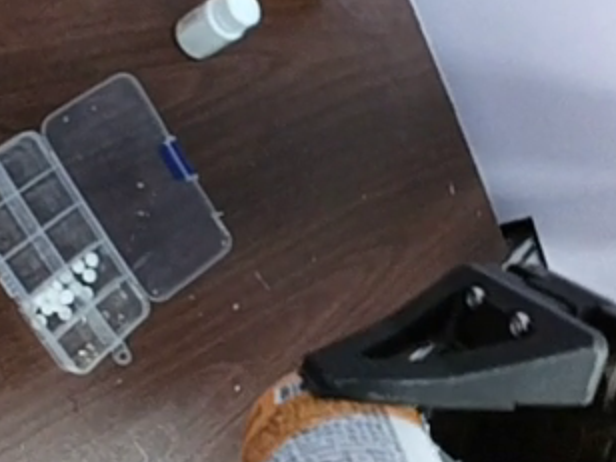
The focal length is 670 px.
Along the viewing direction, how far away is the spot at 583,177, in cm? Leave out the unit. 72.5
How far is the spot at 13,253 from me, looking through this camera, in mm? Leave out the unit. 346
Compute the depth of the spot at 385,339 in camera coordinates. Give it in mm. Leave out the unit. 182
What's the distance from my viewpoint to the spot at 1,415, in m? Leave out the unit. 0.328
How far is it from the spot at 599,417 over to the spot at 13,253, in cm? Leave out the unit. 29.9
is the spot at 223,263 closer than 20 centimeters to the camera nope
